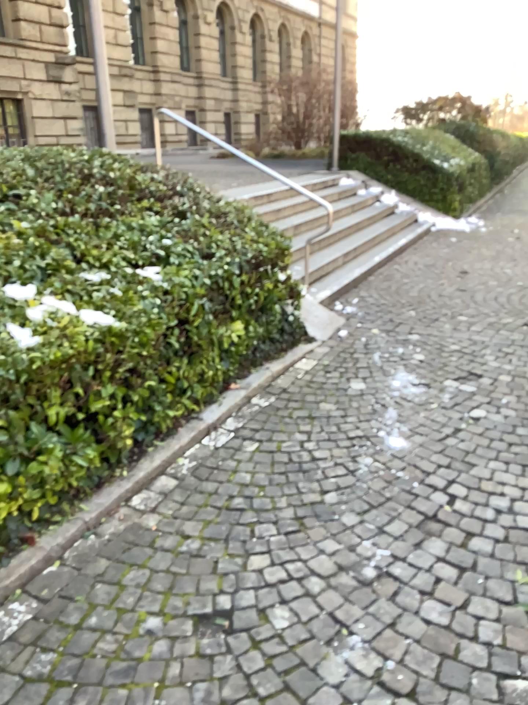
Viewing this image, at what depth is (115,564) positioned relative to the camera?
7.66 ft

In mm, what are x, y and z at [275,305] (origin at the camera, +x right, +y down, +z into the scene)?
(91, -292, 4336)

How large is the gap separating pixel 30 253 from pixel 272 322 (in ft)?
6.17

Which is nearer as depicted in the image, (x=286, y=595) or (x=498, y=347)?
(x=286, y=595)

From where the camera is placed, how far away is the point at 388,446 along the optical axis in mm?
3221

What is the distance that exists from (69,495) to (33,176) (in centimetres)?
219

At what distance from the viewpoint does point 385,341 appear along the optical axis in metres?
4.82

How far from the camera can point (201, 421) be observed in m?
3.47

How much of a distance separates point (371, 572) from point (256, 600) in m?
0.47

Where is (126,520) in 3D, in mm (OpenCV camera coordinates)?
(-611, 786, 2596)

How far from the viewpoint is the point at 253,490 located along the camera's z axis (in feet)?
9.29

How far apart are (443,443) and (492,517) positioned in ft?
2.23

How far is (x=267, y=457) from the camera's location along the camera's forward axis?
123 inches

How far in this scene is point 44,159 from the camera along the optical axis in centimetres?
409

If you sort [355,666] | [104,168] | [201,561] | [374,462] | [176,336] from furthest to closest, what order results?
[104,168] > [176,336] > [374,462] > [201,561] > [355,666]

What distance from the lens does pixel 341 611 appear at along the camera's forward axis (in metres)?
2.07

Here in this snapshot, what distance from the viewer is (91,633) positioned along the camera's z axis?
6.57ft

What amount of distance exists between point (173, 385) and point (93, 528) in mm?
947

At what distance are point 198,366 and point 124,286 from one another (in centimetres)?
67

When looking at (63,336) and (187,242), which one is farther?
(187,242)

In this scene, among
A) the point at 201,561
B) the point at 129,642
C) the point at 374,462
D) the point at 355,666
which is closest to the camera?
the point at 355,666

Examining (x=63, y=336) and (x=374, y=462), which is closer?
(x=63, y=336)

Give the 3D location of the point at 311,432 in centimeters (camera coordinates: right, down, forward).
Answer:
(28, 51, 338)
